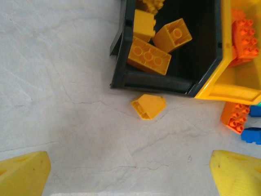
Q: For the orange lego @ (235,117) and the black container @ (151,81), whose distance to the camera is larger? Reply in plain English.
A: Of the orange lego @ (235,117) and the black container @ (151,81), the one with the larger depth is the orange lego.
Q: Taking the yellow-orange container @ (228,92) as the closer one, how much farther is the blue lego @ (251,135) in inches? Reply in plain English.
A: The front-to-back separation from the yellow-orange container @ (228,92) back to the blue lego @ (251,135) is 1.4in.
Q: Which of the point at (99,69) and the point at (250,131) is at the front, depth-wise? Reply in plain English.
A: From the camera's viewpoint, the closer of the point at (99,69) and the point at (250,131) is the point at (99,69).
